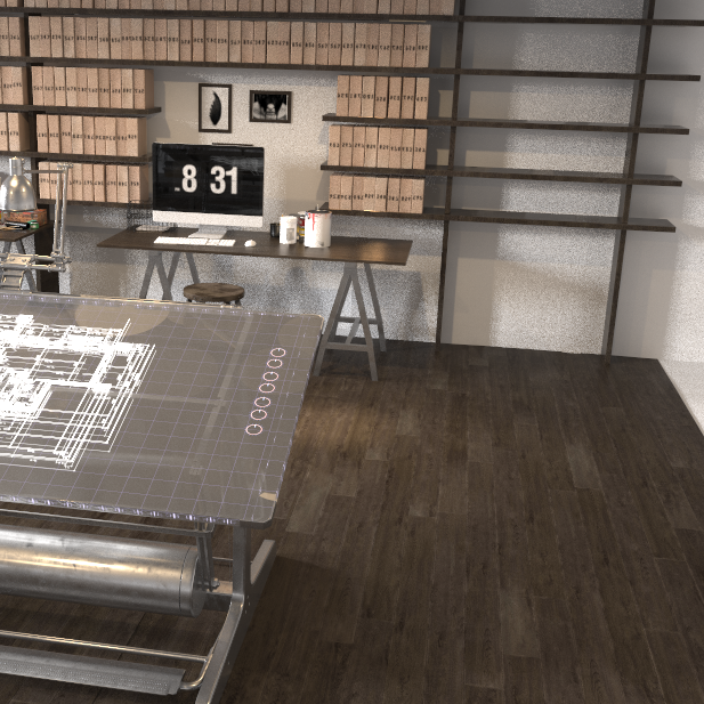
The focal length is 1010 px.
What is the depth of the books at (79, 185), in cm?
612.7
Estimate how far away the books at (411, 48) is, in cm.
556.5
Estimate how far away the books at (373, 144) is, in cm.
575.3
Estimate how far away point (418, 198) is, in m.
5.75
